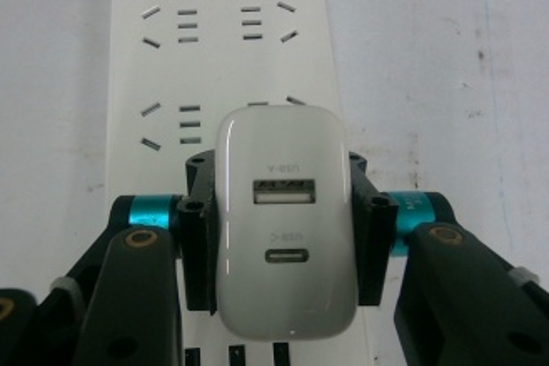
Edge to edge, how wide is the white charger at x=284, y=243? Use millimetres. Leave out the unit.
34
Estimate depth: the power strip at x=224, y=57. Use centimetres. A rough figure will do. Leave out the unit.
14
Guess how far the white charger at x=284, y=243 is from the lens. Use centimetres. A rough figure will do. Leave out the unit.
9
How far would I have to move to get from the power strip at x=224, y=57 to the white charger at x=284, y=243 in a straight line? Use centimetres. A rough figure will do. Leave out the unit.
8
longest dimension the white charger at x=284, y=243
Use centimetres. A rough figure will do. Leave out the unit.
6
